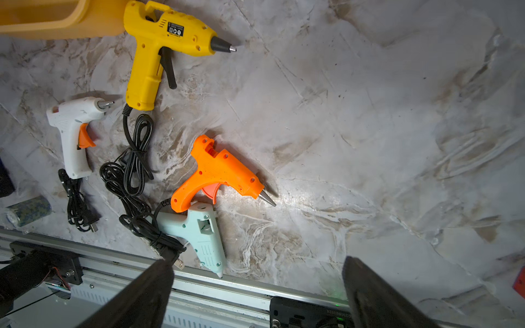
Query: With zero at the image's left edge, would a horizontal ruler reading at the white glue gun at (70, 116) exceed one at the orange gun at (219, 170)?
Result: No
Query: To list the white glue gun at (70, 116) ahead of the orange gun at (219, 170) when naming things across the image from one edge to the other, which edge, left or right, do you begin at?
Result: Left
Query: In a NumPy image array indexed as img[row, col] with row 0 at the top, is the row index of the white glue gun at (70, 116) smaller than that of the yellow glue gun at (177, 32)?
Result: No
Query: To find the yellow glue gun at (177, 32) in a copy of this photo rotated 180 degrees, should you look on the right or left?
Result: Right
